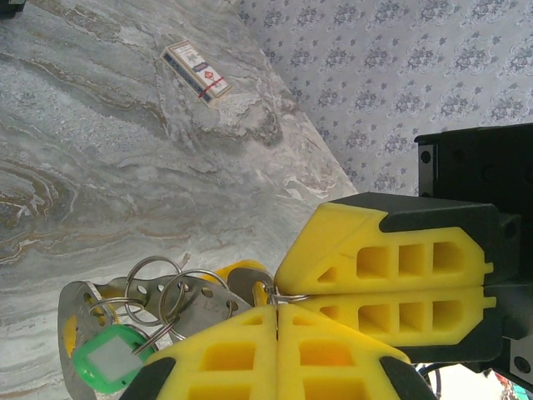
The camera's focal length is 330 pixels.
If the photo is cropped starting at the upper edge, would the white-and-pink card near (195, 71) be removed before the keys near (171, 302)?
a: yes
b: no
a: yes
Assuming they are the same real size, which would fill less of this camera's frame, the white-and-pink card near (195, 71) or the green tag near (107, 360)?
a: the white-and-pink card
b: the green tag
a: the white-and-pink card
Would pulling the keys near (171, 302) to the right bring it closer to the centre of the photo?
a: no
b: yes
b: yes
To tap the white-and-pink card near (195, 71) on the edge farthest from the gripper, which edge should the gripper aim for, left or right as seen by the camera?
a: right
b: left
b: left
